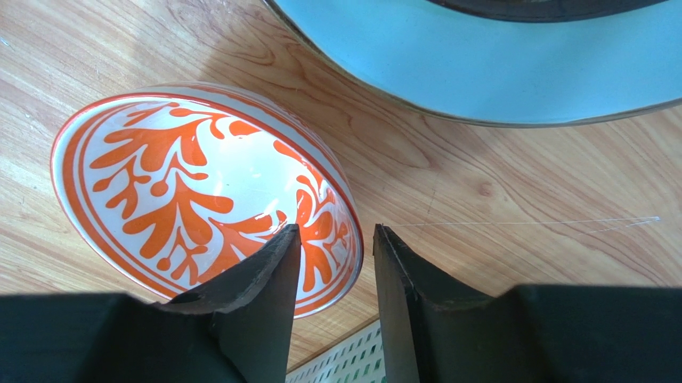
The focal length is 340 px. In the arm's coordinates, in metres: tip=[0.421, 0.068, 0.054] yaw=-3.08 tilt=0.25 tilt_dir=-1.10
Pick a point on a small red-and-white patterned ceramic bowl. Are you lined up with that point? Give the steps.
Small red-and-white patterned ceramic bowl: at (193, 168)
Going straight down, the gripper lands at: (335, 229)
Gap right in the picture ≈ -0.069 m
Gap up in the picture ≈ 0.016 m
Picture right, in the arm's axes = (cos(yaw), sin(yaw)) = (cos(-3.08), sin(-3.08)) = (-0.998, -0.062)
Picture up, in the arm's axes = (-sin(yaw), cos(yaw)) = (0.062, -0.998)
Move = gap right * picture right + gap up * picture up = -0.069 * (-0.998, -0.062) + 0.016 * (0.062, -0.998) = (0.070, -0.012) m
Goal = tip + move = (0.421, 0.068) + (0.070, -0.012) = (0.491, 0.056) m
Length of the move = sqrt(0.070^2 + (-0.012)^2) = 0.071 m
Lined up (within 0.02 m)? 0.071 >= 0.02, so no
